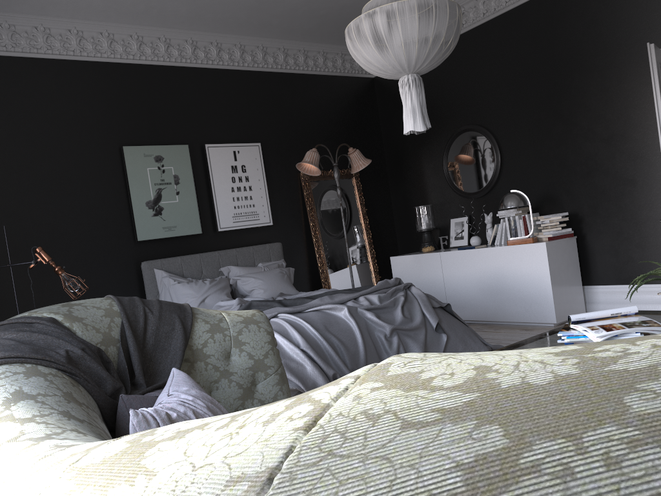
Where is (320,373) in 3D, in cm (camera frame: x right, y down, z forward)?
(-7, 81, 408)

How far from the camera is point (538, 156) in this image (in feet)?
21.3

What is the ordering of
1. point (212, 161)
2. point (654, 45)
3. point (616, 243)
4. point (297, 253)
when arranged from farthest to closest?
point (297, 253)
point (212, 161)
point (616, 243)
point (654, 45)

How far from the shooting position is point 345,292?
5407mm

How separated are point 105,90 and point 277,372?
4891 millimetres

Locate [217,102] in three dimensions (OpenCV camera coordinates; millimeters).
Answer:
(-1382, -1927, 7024)

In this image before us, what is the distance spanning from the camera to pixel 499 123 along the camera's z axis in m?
6.84

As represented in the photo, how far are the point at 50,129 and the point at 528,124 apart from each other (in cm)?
520

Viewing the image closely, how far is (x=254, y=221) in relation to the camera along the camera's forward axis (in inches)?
282

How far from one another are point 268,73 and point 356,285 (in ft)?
9.97

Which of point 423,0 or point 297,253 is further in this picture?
point 297,253

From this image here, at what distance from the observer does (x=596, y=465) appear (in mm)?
240

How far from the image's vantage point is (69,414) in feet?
4.22

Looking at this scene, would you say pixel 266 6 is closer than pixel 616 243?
No

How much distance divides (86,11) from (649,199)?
595cm

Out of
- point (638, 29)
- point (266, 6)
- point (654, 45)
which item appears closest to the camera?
point (654, 45)

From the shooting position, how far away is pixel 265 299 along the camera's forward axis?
5.69 meters

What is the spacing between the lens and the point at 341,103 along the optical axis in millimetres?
8133

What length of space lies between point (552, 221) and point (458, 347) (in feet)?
6.59

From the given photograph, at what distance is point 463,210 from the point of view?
749 centimetres

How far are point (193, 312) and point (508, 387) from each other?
2352 mm

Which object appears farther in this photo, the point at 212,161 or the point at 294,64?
the point at 294,64

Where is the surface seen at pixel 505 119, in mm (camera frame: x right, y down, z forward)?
(2068, -1653, 6778)
